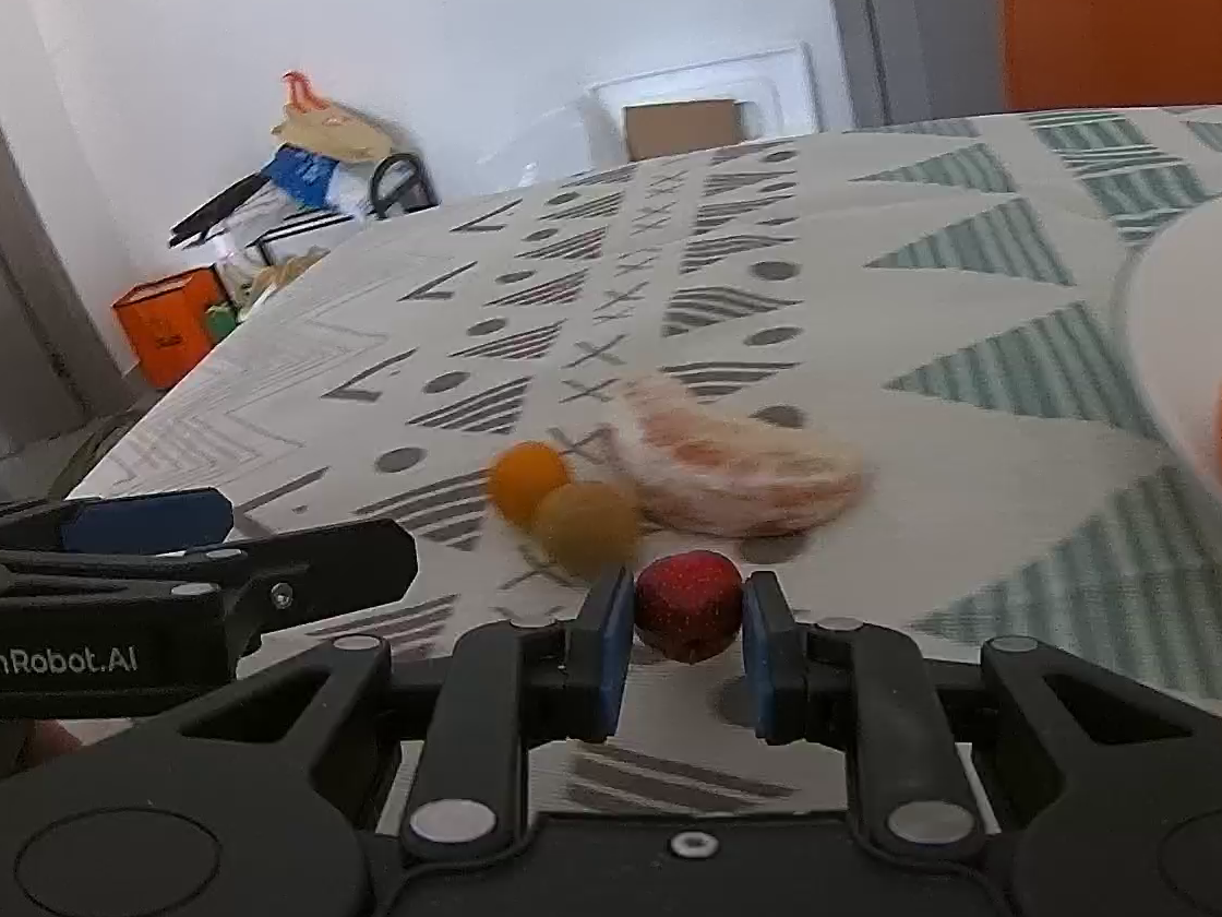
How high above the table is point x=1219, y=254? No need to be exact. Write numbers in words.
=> Three centimetres.
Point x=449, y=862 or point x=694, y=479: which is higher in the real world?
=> Point x=449, y=862.
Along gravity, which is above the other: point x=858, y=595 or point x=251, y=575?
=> Point x=251, y=575.
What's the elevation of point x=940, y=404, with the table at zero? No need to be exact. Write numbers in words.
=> Zero centimetres.
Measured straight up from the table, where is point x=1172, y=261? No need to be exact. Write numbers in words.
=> Three centimetres.
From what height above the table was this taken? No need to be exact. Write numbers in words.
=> Fifteen centimetres.
